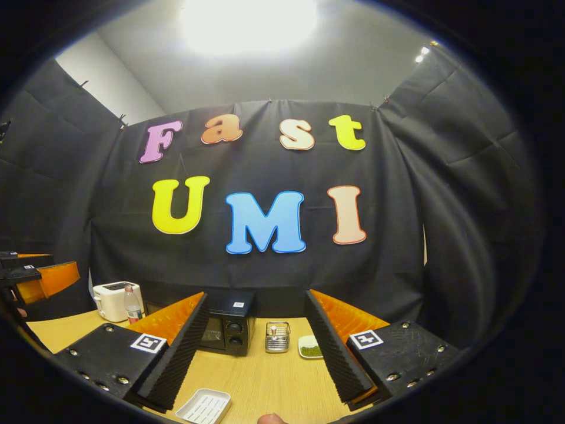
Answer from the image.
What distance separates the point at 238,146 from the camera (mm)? 878 mm.
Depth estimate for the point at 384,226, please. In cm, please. 76.9 cm.
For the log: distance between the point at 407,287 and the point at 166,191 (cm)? 128.9 cm.
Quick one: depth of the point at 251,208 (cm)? 79.6 cm.
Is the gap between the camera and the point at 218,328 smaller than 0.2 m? No.
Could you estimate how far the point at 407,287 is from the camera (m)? 0.684 m.
